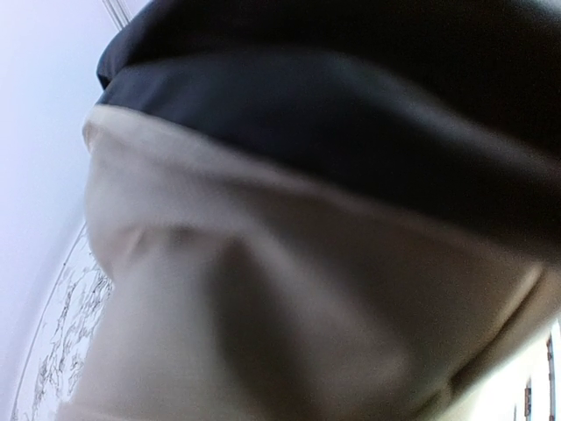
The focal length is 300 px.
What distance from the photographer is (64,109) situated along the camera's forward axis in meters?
0.488

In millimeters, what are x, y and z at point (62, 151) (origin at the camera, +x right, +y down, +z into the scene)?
(-475, -139, 496)

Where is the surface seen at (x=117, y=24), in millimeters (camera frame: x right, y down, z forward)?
(-448, -507, 584)

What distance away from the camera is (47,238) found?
464 millimetres

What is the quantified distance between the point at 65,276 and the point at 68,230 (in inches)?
4.52

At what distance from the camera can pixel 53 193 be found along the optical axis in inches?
18.80

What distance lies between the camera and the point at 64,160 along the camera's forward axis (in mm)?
502

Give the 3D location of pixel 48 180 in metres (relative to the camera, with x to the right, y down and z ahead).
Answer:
(-0.483, -0.074, 0.466)

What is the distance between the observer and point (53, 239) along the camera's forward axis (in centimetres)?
47.6

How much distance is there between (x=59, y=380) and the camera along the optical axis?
31.7 centimetres

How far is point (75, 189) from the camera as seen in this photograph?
53.2 cm

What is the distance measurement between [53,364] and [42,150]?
406 mm

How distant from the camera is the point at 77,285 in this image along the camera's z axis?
42.4 centimetres

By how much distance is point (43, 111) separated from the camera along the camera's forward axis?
440 mm
